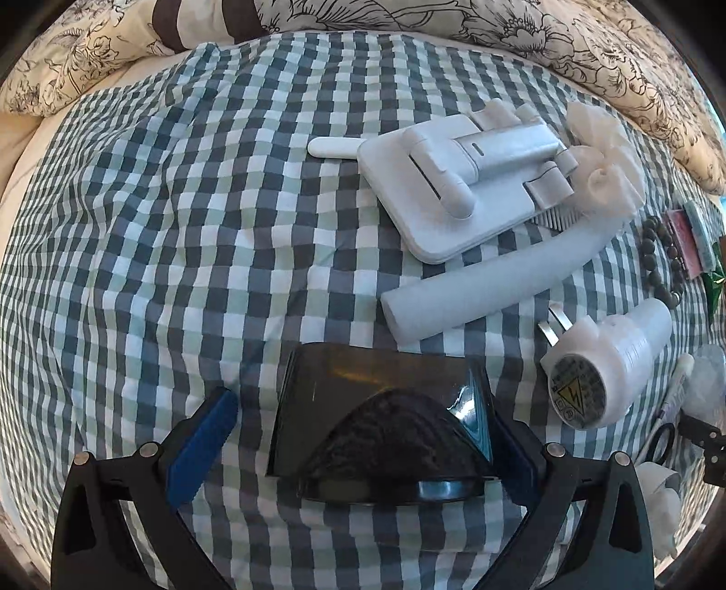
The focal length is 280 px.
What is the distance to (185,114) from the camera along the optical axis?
12.1 cm

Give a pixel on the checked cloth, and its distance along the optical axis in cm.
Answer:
[181,226], 11.3 cm

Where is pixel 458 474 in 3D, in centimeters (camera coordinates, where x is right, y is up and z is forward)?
(3.0, -4.7, 6.7)

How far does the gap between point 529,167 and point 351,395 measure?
5.02 inches

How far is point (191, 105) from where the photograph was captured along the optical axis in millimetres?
121

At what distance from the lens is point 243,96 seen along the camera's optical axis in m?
0.124

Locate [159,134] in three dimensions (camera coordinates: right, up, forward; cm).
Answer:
(-12.3, 11.1, 11.8)

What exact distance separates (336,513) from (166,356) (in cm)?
9.7

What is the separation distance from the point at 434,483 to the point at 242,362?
81 mm

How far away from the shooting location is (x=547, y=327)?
104mm

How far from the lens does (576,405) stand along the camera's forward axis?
80 millimetres

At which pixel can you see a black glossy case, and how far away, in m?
(376, 417), 0.073 m

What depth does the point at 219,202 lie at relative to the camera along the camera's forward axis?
0.115m

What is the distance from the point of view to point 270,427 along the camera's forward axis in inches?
3.87

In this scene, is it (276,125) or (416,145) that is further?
(276,125)

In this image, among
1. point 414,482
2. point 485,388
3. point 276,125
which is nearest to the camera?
point 414,482

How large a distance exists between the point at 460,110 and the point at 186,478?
21.1cm

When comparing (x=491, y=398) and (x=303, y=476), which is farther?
(x=491, y=398)

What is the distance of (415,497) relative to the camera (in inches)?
2.53
